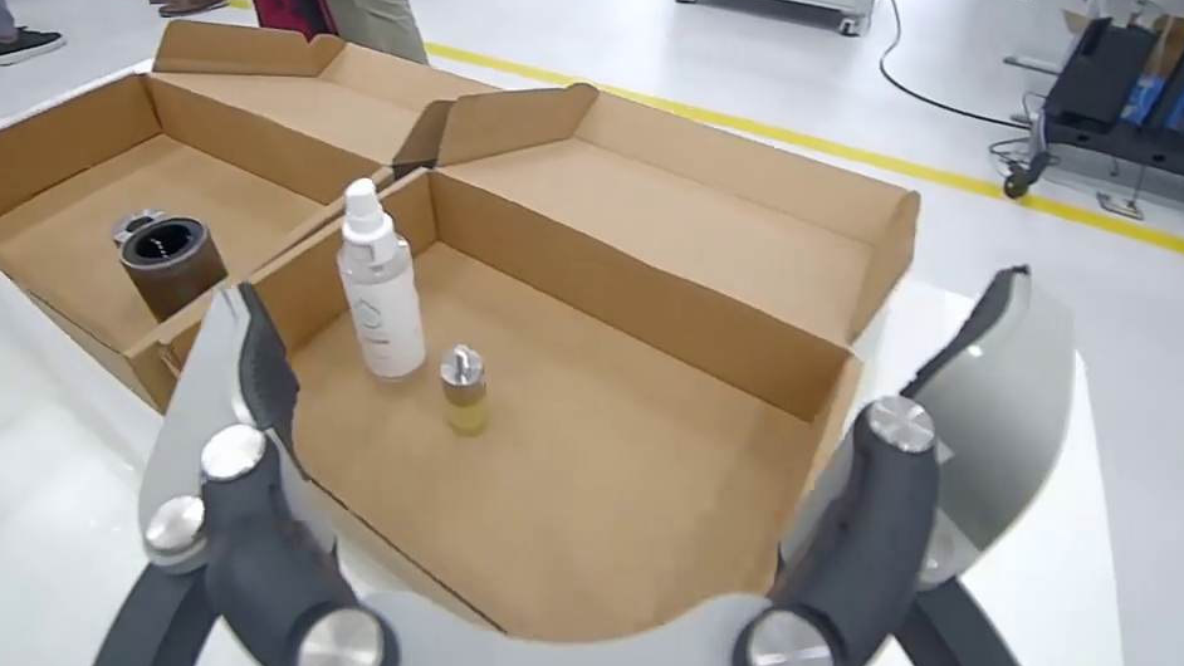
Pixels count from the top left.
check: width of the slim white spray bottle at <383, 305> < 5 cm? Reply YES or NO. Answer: YES
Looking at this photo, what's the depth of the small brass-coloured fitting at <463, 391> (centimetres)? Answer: 33.8
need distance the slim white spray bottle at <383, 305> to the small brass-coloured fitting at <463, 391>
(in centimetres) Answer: 6.6
